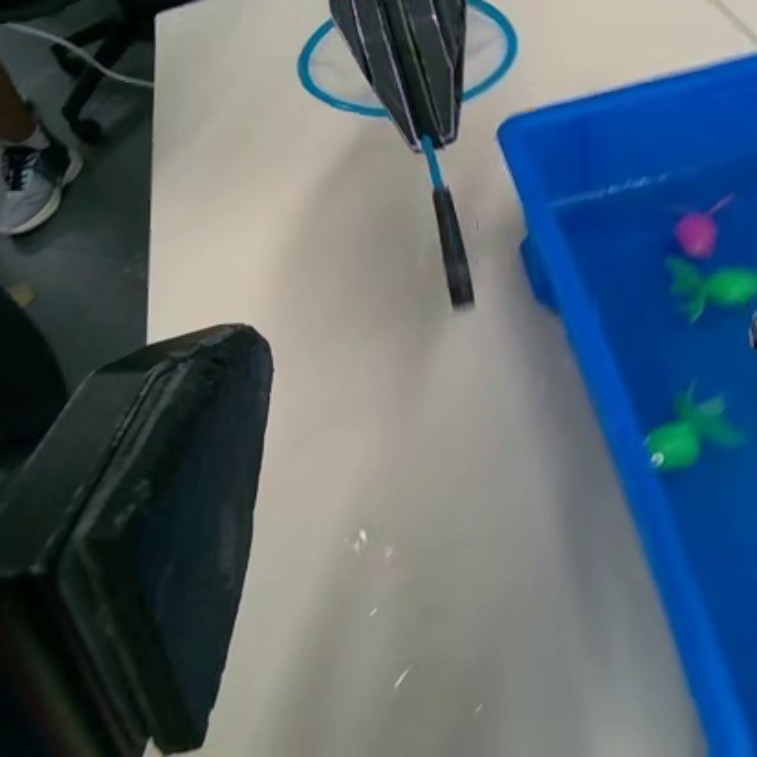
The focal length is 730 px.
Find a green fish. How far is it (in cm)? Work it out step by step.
Location: (730, 288)
Endpoints: (671, 287), (750, 300)
Apparent span = √((750 − 671)² + (300 − 287)²) = 80 px
True span ≈ 3.4 cm
Distance from the camera = focal length × true span ÷ apparent span = 730 × 3.4 ÷ 80 = 31.0 cm
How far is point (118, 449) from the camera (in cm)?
6.1
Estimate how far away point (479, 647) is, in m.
0.258
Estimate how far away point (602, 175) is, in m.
0.341
